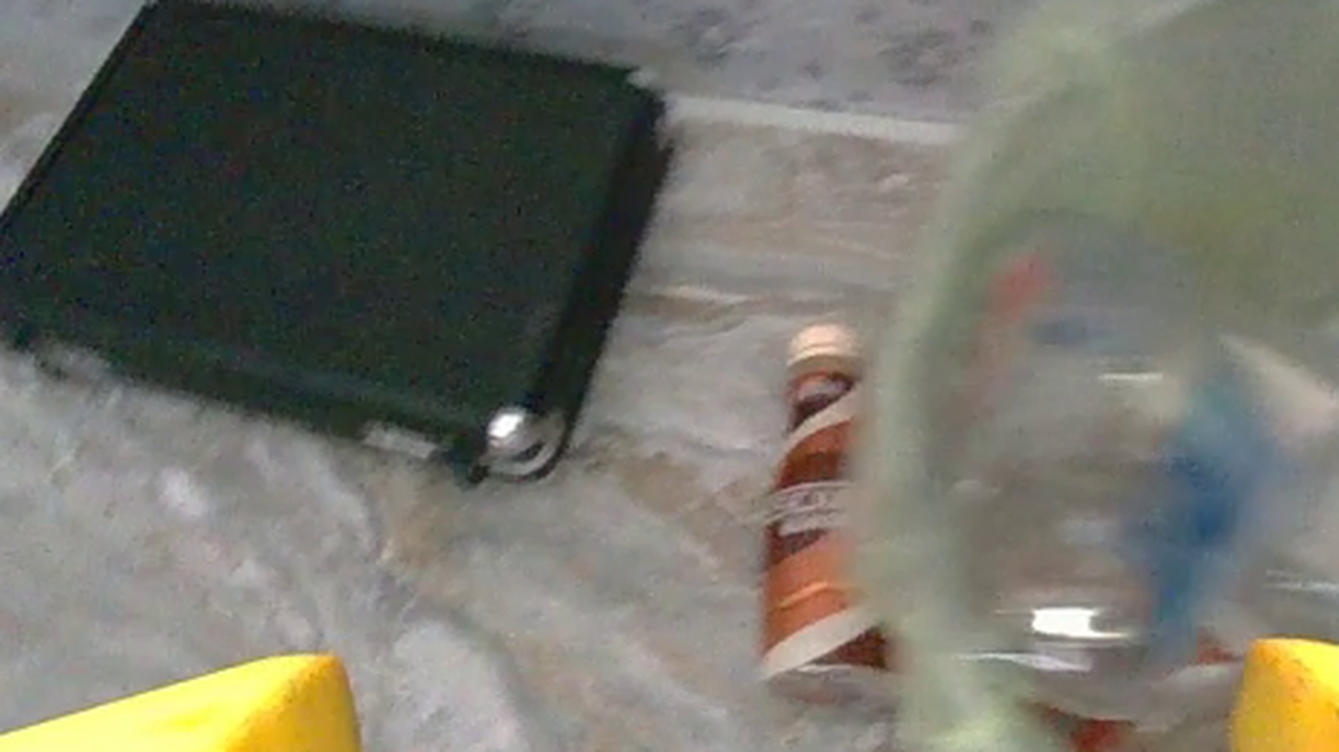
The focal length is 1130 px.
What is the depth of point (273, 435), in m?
0.55
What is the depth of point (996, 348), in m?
0.25
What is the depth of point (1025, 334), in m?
0.25
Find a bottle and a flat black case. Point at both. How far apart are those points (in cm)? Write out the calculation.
Bottle: at (816, 519), depth ~ 45.1 cm
Flat black case: at (322, 221), depth ~ 52.8 cm
Gap across the image ~ 26.0 cm
Depth gap = 52.8 - 45.1 = 7.7 cm
Distance = sqrt(gap across the image**2 + depth gap**2) = sqrt(26.0**2 + 7.7**2) = 27.1 cm
